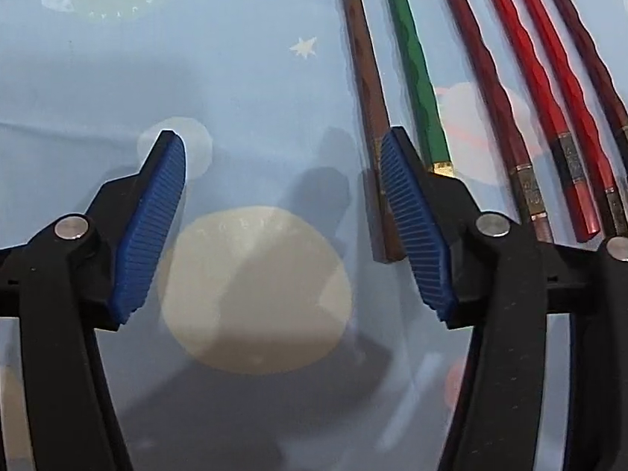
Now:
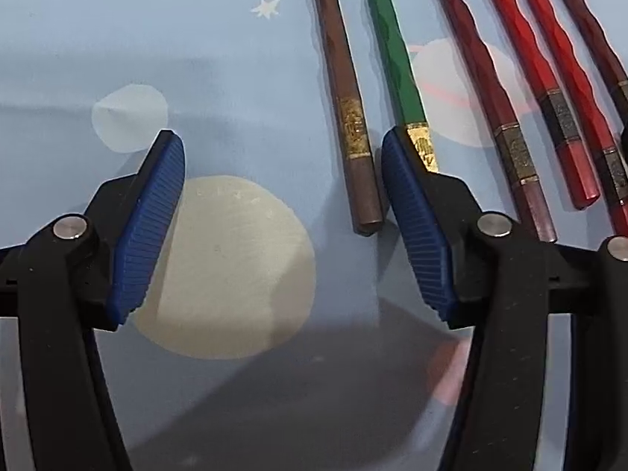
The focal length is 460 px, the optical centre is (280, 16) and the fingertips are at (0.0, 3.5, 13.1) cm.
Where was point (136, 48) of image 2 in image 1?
[178, 82]
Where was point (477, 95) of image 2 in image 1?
[496, 137]
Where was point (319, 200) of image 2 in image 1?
[353, 232]
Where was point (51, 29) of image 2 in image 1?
[92, 57]
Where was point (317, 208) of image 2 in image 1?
[350, 239]
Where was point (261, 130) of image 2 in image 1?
[301, 168]
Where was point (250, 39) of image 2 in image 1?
[288, 80]
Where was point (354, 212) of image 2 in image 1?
[385, 244]
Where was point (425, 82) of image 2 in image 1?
[450, 124]
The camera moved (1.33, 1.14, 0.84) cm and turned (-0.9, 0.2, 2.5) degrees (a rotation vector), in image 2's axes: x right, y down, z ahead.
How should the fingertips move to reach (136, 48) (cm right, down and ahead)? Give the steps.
In image 1: (178, 82)
Lens distortion: too large to triangulate
Estimated depth ≈ 14.9 cm
Right of the camera ≈ -4.9 cm
Down from the camera ≈ 1.1 cm
Offset = (right, down, depth) - fingertips = (-4.9, 1.1, 14.9) - (0.0, 3.5, 13.1) = (-4.9, -2.4, 1.8) cm
Would the fingertips close on that exact spot? no
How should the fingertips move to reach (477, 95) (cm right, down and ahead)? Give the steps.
In image 1: (496, 137)
Lens distortion: too large to triangulate
Estimated depth ≈ 13.6 cm
Right of the camera ≈ 6.3 cm
Down from the camera ≈ 2.5 cm
Offset = (right, down, depth) - fingertips = (6.3, 2.5, 13.6) - (0.0, 3.5, 13.1) = (6.3, -1.0, 0.5) cm
Would the fingertips close on that exact spot? no
